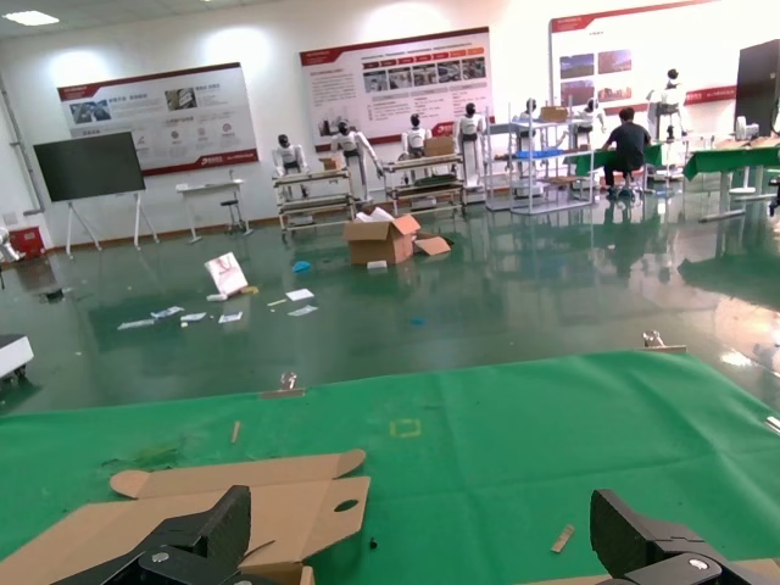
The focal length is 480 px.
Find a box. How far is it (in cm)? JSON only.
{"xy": [378, 240], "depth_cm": 420.1}
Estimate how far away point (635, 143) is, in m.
4.608
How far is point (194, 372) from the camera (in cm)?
265.8
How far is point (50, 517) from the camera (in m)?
0.533
